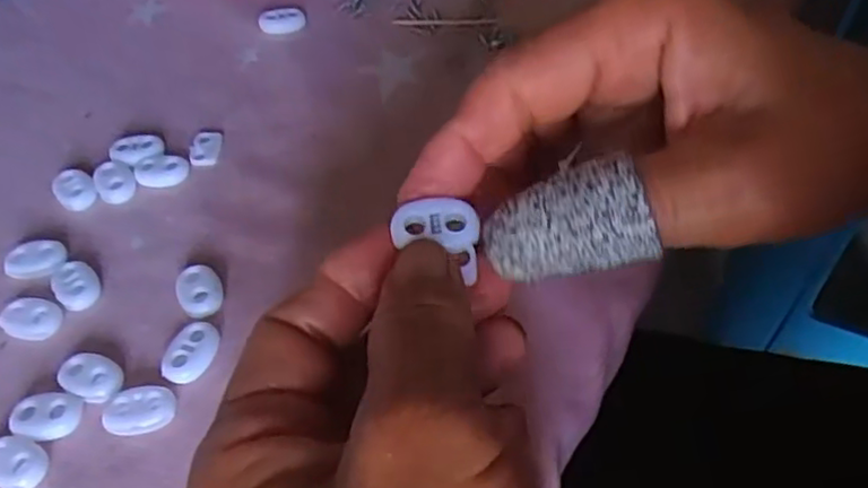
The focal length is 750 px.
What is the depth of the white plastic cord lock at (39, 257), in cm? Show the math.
Opposite edges: (3, 263), (67, 254)
Physical size ≈ 2.4 cm
Apparent size = √((67 - 3)² + (263 - 254)²) = 65 px
Depth = focal length · physical size / apparent size = 750 · 2.4 / 65 = 27.7 cm
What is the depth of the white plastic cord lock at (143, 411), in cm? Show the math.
Opposite edges: (101, 416), (176, 405)
Physical size ≈ 2.4 cm
Apparent size = √((176 - 101)² + (416 - 405)²) = 76 px
Depth = focal length · physical size / apparent size = 750 · 2.4 / 76 = 23.7 cm
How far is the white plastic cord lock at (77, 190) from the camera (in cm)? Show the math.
Opposite edges: (51, 190), (96, 190)
Physical size ≈ 1.8 cm
Apparent size = 96 - 51 = 45 px
Depth = focal length · physical size / apparent size = 750 · 1.8 / 45 = 30.0 cm
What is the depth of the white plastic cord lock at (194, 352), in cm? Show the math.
Opposite edges: (208, 322), (171, 382)
Physical size ≈ 2.4 cm
Apparent size = √((208 - 171)² + (382 - 322)²) = 70 px
Depth = focal length · physical size / apparent size = 750 · 2.4 / 70 = 25.7 cm
